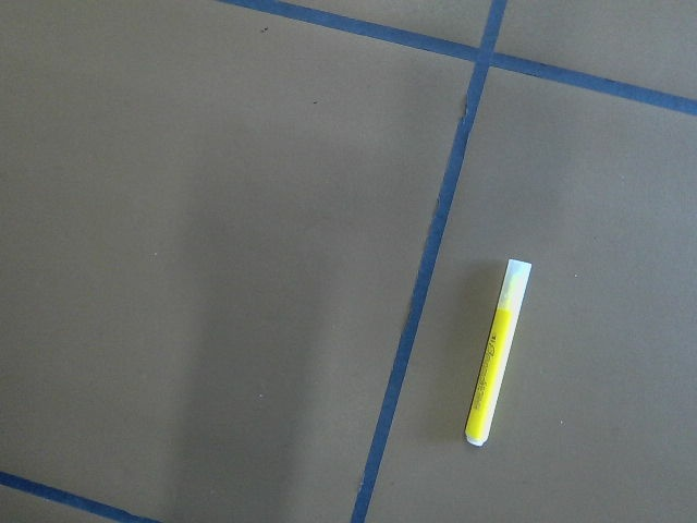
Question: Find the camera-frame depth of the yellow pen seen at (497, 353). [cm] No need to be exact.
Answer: 35

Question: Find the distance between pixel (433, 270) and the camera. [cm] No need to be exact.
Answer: 36

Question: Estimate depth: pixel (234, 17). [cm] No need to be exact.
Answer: 37

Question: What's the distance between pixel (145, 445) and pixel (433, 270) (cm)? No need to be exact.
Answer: 25

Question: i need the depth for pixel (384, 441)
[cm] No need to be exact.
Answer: 37

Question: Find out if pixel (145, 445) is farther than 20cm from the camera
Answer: yes

